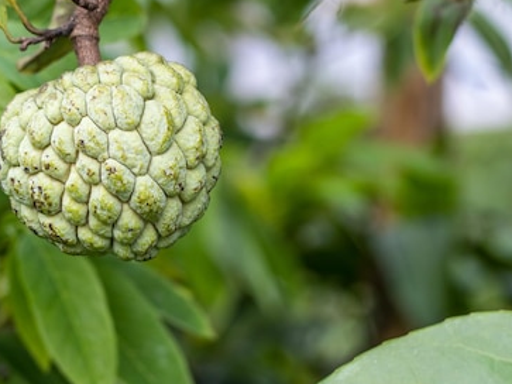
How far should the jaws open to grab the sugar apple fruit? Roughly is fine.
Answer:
roughly 7 centimetres
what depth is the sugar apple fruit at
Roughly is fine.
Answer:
roughly 45 centimetres
